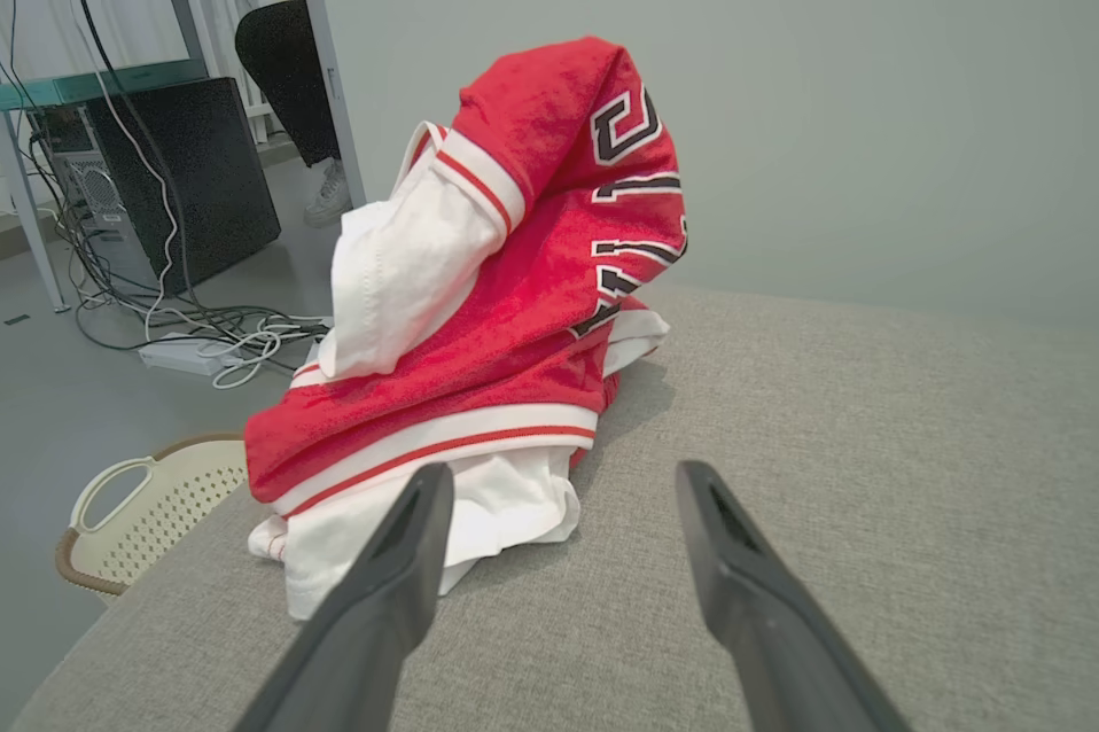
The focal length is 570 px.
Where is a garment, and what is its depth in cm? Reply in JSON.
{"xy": [493, 325], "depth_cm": 22.8}
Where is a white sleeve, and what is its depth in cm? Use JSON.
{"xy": [418, 242], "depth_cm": 21.3}
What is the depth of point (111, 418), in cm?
103.5
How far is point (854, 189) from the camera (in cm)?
58.7
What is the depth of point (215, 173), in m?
1.398
